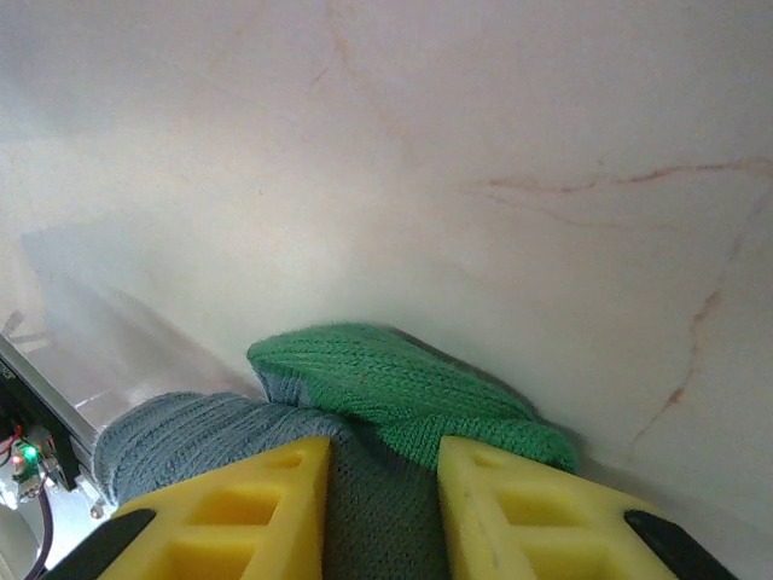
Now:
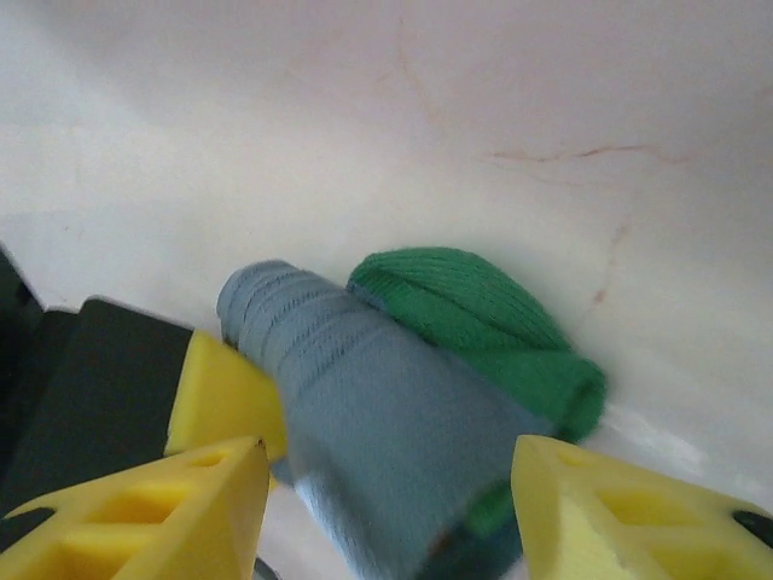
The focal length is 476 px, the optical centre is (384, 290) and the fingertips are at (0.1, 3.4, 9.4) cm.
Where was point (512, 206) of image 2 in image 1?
[528, 262]
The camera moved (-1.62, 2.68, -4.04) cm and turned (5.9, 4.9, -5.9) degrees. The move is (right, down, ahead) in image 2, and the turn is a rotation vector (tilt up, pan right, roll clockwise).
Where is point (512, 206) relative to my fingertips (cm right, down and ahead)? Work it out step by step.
Same point in image 1: (528, 262)
Lens distortion: small
With the camera's turn undone = (528, 262) rotated by (-5.9, -4.9, 5.9) degrees = (484, 324)
Parallax in y = 324 - 206 = 118 px
Pixels from centre = 324 - 290 = 34 px
Depth = (focal length · move down - pixels from centre · move ahead) / parallax = (476 · 2.68 - 34 · (-4.04)) / 118 = (1275.68 - (-137.36)) / 118 = 1413.04 / 118 = 12.0 cm
Right of the camera = (x - centre x) · depth / focal length = (512 - 384) · 12.0 / 476 = 3.2 cm
Down from the camera = (y - centre y) · depth / focal length = (206 - 290) · 12.0 / 476 = -2.1 cm
Offset = (right, down, depth) - fingertips = (3.2, -2.1, 12.0) - (0.1, 3.4, 9.4) = (3.1, -5.5, 2.6) cm
Between the fingers? no
